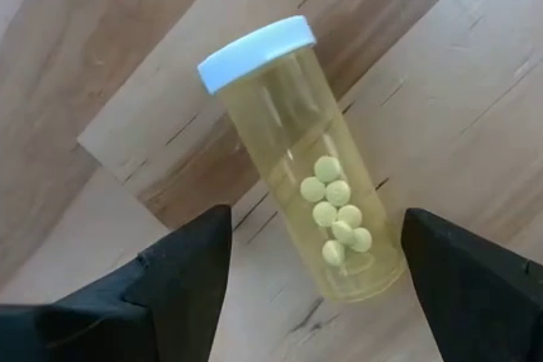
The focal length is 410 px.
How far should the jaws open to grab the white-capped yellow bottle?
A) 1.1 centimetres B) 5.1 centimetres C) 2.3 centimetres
C
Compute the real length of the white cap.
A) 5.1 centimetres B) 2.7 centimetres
B
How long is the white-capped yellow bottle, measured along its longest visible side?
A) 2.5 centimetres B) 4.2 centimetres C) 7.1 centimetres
C
